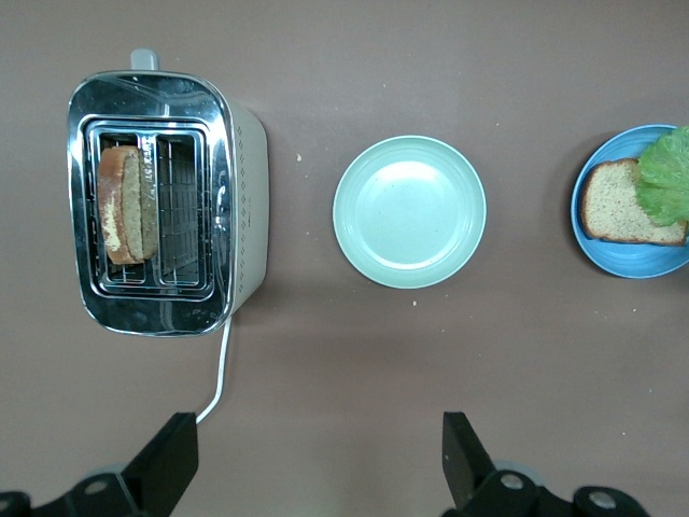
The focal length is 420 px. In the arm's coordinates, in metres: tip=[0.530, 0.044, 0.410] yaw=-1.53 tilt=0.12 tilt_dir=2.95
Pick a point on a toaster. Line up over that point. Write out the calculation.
Toaster: pixel (201, 144)
Spot straight below the gripper: (348, 248)
Offset right in the picture ≈ -0.125 m
Offset up in the picture ≈ 0.126 m
Picture right, in the arm's axes = (cos(yaw), sin(yaw)) = (cos(-1.53), sin(-1.53)) = (0.041, -0.999)
Picture up, in the arm's axes = (-sin(yaw), cos(yaw)) = (0.999, 0.041)
Move = offset right × picture right + offset up × picture up = -0.125 × (0.041, -0.999) + 0.126 × (0.999, 0.041) = (0.121, 0.130) m
Target = tip + move = (0.530, 0.044) + (0.121, 0.130) = (0.651, 0.174) m
Length of the move = √(0.121² + 0.130²) = 0.178 m
Lined up before the move (within 0.02 m)? 0.178 ≥ 0.02, so no
